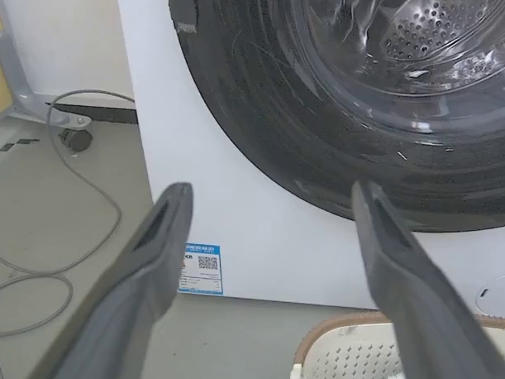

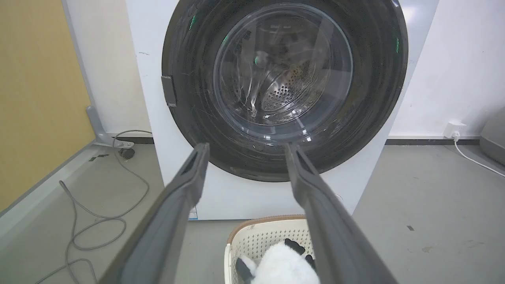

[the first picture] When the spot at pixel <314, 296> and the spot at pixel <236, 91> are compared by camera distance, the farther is the spot at pixel <314, 296>.
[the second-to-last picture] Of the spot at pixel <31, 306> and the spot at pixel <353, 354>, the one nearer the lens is the spot at pixel <353, 354>.
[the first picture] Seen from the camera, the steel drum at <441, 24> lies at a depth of 384 millimeters.
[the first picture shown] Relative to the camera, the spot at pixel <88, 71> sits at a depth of 1030 millimeters.
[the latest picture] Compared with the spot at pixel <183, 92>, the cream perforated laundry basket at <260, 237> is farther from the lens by 123 millimeters.
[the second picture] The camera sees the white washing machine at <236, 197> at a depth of 599 millimeters.
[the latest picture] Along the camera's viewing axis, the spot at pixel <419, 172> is 940 millimeters out.
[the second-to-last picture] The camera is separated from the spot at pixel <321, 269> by 565 millimeters.
